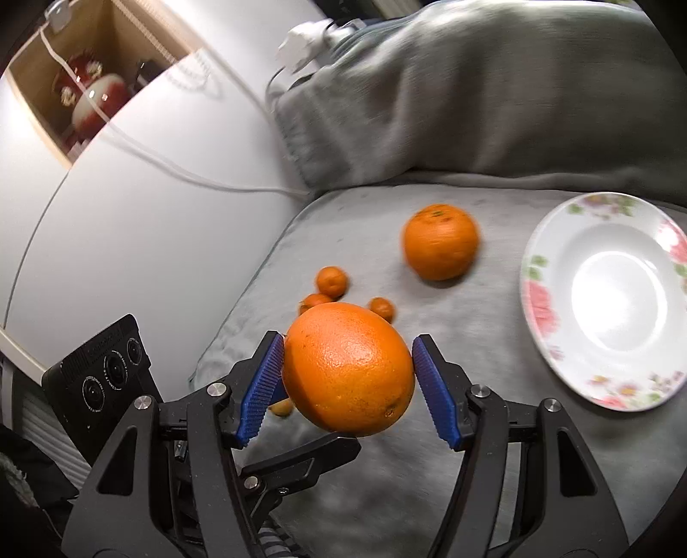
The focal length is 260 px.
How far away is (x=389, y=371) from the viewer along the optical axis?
10.6cm

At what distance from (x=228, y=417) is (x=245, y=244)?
41.5 cm

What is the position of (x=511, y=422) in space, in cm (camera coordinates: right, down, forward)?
(5.2, 4.8, 6.1)

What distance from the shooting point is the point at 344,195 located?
1.440 ft

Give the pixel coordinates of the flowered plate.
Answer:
(530,296)

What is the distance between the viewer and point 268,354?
0.10 metres

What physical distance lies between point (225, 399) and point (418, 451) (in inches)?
6.08

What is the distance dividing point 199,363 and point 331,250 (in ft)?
0.99

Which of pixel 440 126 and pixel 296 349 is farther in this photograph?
pixel 440 126

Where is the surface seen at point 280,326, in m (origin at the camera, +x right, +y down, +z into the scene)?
(-0.083, 0.071, 0.329)

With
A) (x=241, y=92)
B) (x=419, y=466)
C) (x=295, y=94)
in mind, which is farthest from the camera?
(x=241, y=92)

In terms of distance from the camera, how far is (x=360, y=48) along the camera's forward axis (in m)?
0.21

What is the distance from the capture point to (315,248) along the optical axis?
39.1 cm

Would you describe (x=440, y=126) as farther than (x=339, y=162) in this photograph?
No

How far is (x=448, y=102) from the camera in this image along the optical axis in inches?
8.54

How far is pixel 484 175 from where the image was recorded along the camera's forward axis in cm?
28.1

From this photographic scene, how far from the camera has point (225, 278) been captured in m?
0.43

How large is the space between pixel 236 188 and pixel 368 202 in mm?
227
